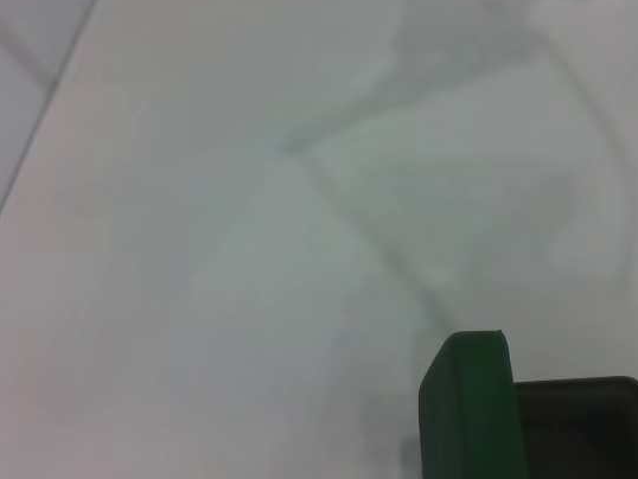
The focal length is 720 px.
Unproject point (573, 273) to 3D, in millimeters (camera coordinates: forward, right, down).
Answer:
(316, 111, 15)

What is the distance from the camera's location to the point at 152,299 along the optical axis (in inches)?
15.21

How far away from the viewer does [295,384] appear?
33.7cm

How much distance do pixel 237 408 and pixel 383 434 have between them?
72 mm

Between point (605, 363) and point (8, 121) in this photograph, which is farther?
point (8, 121)

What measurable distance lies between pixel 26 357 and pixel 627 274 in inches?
12.01

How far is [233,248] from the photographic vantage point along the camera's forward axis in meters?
0.385

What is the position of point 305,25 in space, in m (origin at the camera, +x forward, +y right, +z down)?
(0.443, -0.008, -0.131)

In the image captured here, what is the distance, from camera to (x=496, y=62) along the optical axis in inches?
15.00

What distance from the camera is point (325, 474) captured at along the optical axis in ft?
1.028

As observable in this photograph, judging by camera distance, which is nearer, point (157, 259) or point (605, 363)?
point (605, 363)

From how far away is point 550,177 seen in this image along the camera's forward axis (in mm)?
339

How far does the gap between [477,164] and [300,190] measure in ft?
0.310

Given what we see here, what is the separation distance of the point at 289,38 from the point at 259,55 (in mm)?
22

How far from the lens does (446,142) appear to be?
14.49 inches

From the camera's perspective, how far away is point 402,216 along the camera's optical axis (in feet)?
1.171

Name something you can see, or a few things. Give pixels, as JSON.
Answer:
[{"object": "case", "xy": [483, 423]}]

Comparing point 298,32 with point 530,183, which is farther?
point 298,32
